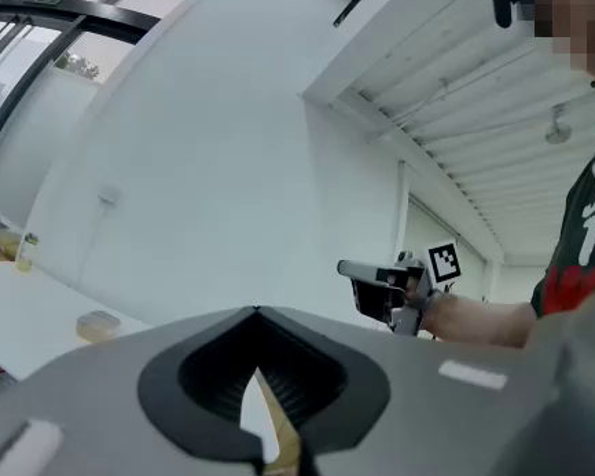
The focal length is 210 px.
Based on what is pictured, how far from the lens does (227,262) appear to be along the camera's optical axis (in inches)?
40.74

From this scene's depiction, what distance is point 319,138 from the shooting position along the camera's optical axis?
1322 mm

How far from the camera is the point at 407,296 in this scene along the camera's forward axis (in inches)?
12.86

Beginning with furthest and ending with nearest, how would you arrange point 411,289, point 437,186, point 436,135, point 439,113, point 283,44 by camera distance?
point 437,186, point 436,135, point 439,113, point 283,44, point 411,289

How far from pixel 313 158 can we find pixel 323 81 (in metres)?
0.520

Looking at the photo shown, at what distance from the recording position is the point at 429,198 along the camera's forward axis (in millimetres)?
2193

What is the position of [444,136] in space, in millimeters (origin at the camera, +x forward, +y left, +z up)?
(1569, -1349, 842)

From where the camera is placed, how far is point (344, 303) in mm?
1417

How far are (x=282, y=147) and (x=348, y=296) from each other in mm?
1076

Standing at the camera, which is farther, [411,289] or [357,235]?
[357,235]

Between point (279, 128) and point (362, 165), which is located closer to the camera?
point (279, 128)

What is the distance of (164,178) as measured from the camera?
0.868 m

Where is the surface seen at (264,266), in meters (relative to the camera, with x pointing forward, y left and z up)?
(1.134, 0.179, -0.158)

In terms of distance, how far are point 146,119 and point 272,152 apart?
0.749 m

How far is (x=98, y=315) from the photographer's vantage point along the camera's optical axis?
496 millimetres

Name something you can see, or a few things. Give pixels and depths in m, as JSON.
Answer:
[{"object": "block", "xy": [99, 325], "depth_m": 0.452}]

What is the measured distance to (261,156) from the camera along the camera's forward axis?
3.673ft

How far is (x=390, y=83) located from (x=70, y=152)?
2077 mm
